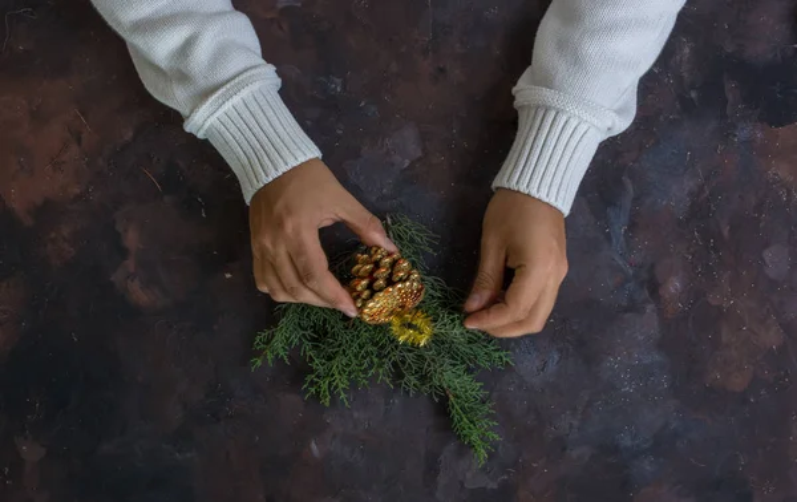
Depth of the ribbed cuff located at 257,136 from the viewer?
~99.9 cm
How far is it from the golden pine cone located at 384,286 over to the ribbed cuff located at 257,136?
~17.6 cm
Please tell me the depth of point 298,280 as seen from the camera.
~100.1 cm
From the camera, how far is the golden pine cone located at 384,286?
~98.5 cm
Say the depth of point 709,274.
~109.2 cm
